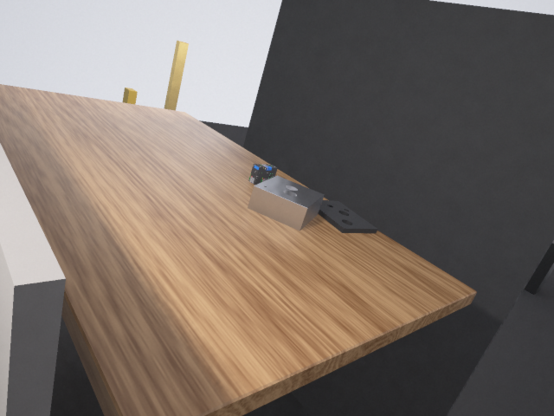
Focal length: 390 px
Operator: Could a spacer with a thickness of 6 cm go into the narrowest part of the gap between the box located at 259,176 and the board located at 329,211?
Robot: Yes.
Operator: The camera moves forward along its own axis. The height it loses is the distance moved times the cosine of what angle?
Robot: 70°.
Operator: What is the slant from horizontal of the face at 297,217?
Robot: 90°.
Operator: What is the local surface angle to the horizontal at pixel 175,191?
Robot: 0°.
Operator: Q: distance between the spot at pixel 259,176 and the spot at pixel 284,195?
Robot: 18 cm.
